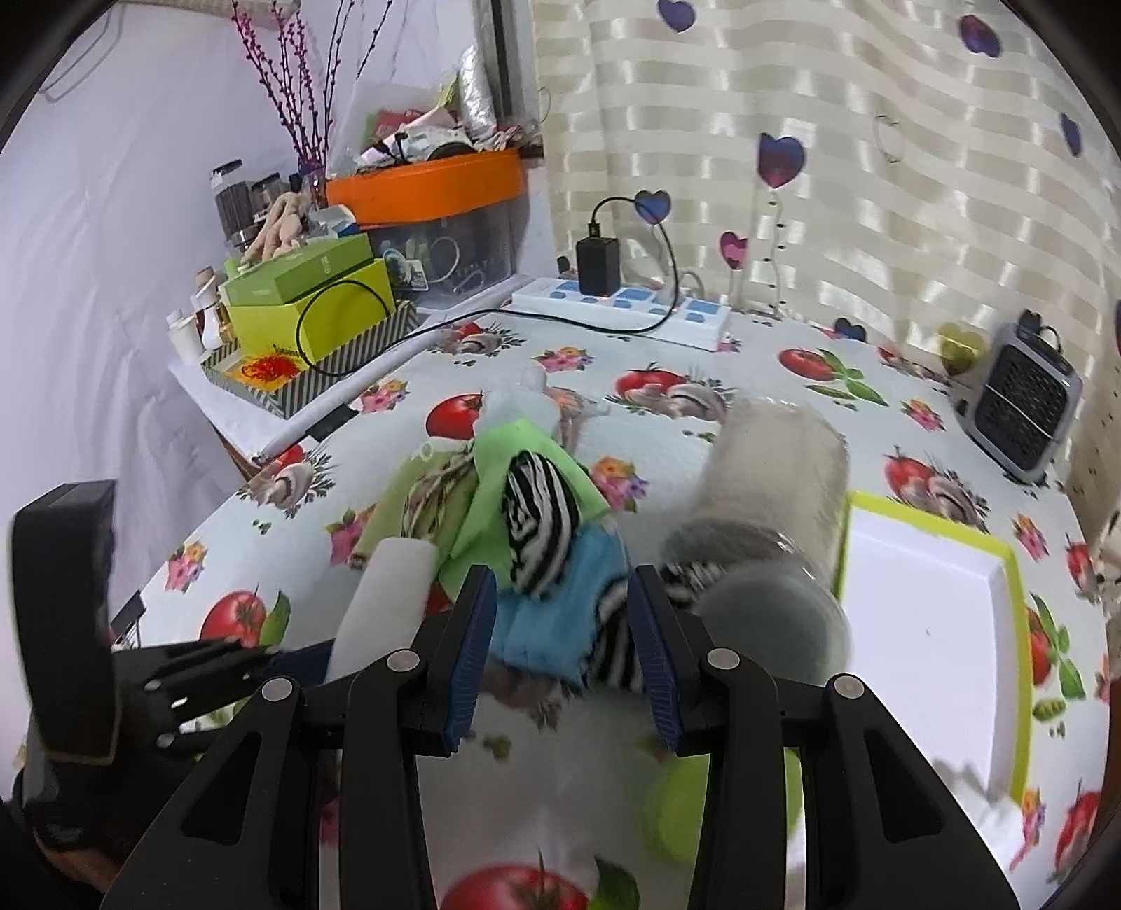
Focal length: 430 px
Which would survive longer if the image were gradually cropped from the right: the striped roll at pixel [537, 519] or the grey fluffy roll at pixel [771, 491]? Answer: The striped roll
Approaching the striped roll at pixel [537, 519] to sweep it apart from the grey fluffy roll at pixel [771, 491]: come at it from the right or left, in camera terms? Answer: Right
